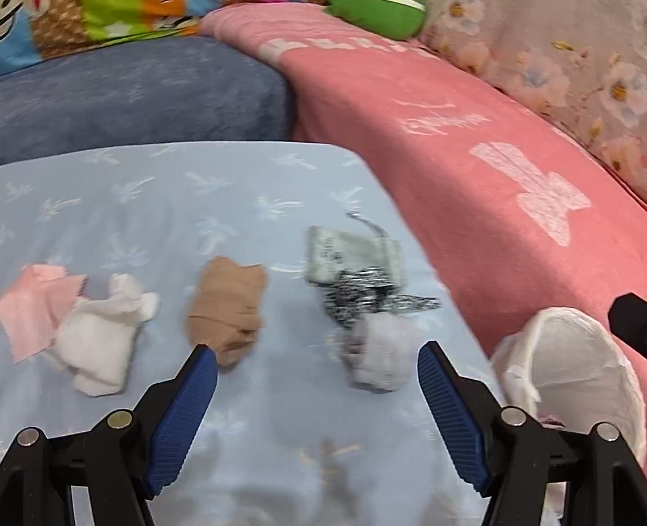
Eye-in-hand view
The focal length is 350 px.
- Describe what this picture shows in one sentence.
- Two black gripper jaws with blue ribbed pads reach over a light blue cloth-covered table holding several crumpled pieces of fabric and a small grey-green drawstring pouch, with a pink-covered seat or bed and a white-lined bin nearby.
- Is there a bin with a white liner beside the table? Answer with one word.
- Yes
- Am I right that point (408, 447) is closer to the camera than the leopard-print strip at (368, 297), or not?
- yes
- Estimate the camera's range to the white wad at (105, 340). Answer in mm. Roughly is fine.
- 209 mm
